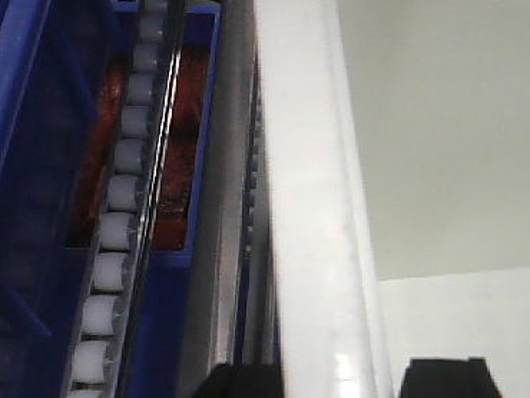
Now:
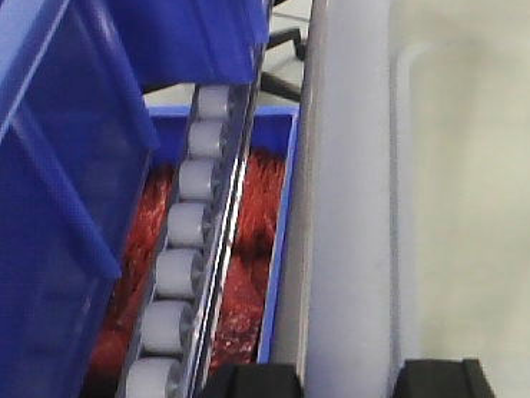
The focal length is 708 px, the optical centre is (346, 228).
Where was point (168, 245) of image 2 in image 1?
[127, 104]
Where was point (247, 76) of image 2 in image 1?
out of view
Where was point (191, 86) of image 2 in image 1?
out of view
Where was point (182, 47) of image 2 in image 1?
out of view
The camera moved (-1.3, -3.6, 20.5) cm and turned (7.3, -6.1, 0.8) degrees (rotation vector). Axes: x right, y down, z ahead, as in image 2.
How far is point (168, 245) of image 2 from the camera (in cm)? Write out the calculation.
Same point in image 1: (127, 104)
Lens distortion: small
With the camera's turn undone = (127, 104) rotated by (-7.3, 6.1, -0.8) degrees = (209, 200)
Parallax in y = 200 - 245 = -45 px
Pixels from centre = 200 - 228 = -28 px
Depth = (focal length · move down - pixels from centre · move ahead) / parallax = (708 · (-3.6) - (-28) · 20.5) / (-45) = (-2548.8 - (-574)) / (-45) = -1974.8 / (-45) = 43.9 cm
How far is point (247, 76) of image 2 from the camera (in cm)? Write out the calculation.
Same point in image 1: out of view, so can't triangulate
Depth ≈ 51.0 cm
